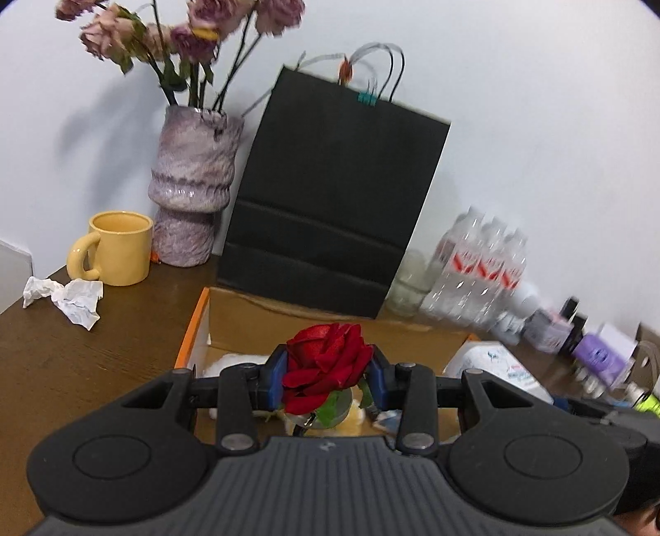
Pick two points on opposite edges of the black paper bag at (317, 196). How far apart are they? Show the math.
Physical size ≈ 25.5 cm
Edges: (244, 172), (413, 229)
Size in pixels = √((413 − 244)² + (229 − 172)²) = 178 px
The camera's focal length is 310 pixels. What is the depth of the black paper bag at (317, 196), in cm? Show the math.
Depth = focal length × physical size ÷ size in pixels = 310 × 25.5 ÷ 178 = 44.4 cm
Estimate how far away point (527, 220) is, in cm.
56.8
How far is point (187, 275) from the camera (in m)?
0.438
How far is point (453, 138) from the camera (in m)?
0.500
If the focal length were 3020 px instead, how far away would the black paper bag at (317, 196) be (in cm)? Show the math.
Depth = focal length × physical size ÷ size in pixels = 3020 × 25.5 ÷ 178 = 432.6 cm
